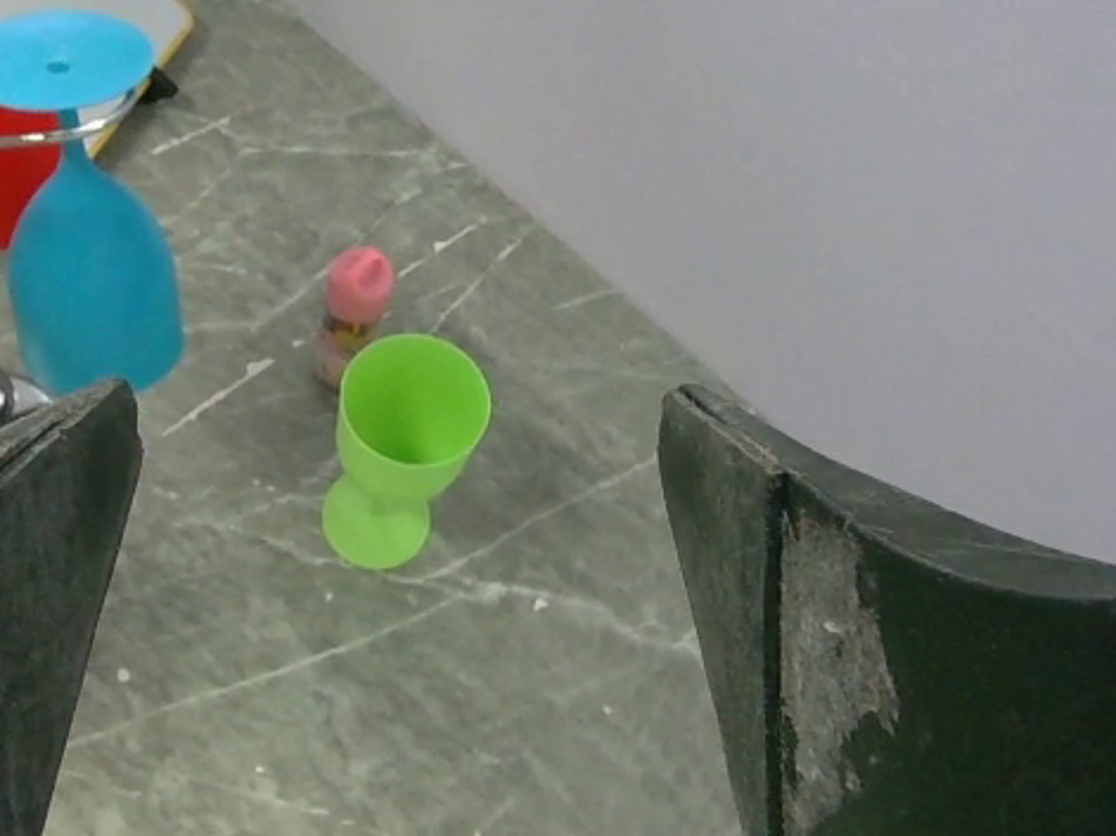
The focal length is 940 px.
Q: What is the depth value of the small pink-capped bottle at [361, 275], in centimetres?
A: 60 cm
Q: I'm wondering whether the cup at [413, 401] is less wide than 20 cm. (Y/N)
A: Y
Q: Can you tell how far the cup at [413, 401] is from the camera, in centimetres?
A: 56 cm
